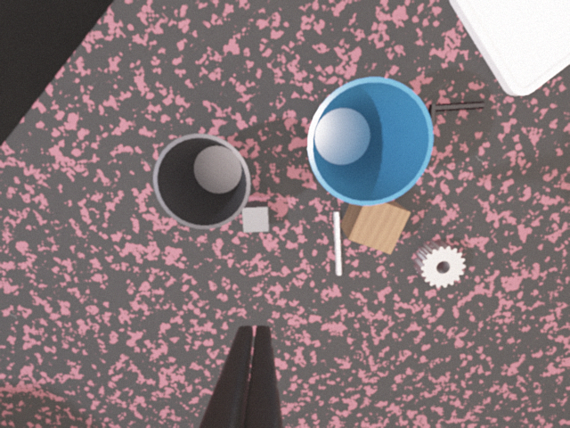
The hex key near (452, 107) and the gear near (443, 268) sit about 160 millimeters from each other.
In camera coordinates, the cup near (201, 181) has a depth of 343 millimeters.
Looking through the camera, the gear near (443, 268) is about 361 millimeters away.
